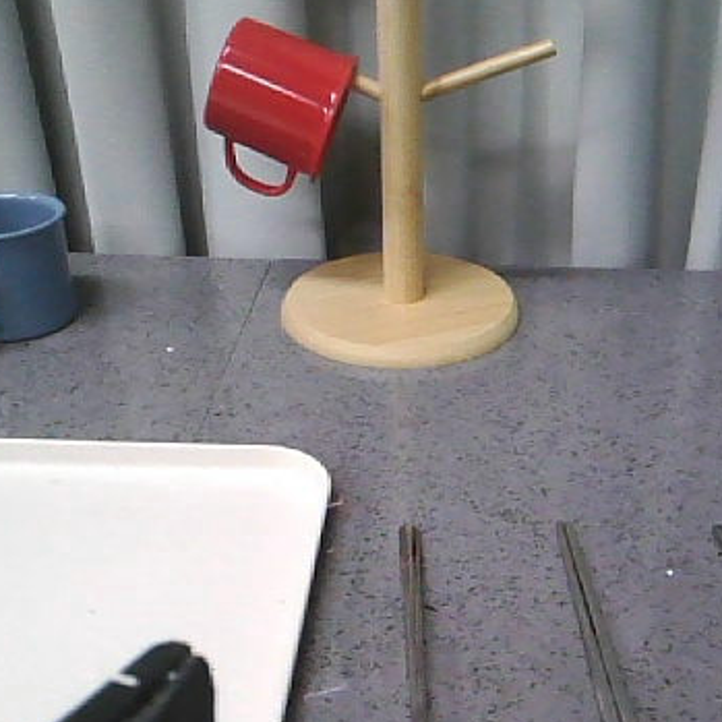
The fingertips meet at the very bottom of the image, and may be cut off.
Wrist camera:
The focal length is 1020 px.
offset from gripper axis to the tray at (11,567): 21cm to the left; 13cm down.
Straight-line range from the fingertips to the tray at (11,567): 37cm.
